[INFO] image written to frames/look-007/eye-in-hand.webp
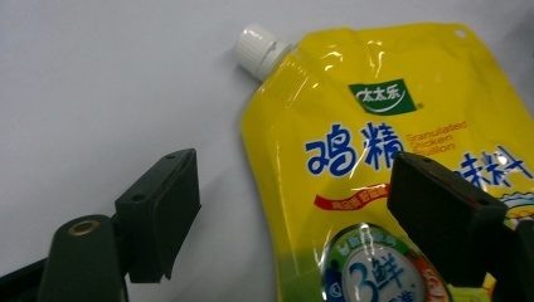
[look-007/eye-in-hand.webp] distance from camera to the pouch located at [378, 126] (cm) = 12.4
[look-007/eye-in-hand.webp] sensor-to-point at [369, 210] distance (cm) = 10.7
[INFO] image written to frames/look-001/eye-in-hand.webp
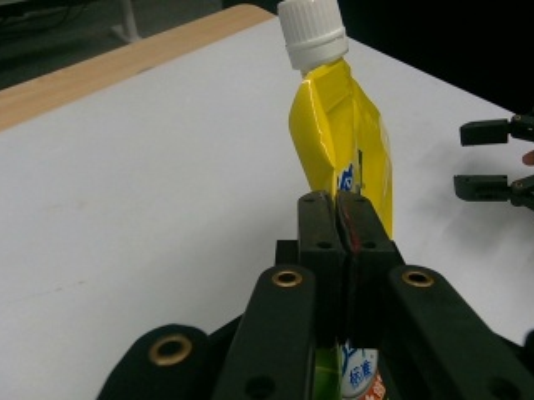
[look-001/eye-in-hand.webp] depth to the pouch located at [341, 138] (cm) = 11.0
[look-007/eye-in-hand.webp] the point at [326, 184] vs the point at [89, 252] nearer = point at [89, 252]
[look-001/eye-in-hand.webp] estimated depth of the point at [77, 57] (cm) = 149.9
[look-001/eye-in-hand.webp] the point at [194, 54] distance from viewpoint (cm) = 44.6
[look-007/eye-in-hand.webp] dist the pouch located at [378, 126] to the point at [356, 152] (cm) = 1.9
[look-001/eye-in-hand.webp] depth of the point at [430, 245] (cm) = 28.9
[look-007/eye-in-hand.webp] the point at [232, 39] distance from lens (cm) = 14.2
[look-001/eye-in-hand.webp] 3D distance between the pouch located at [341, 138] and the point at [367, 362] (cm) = 6.9
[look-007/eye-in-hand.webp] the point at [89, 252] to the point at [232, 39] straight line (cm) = 11.9
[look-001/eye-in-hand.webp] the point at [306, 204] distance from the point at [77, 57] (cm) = 169.6
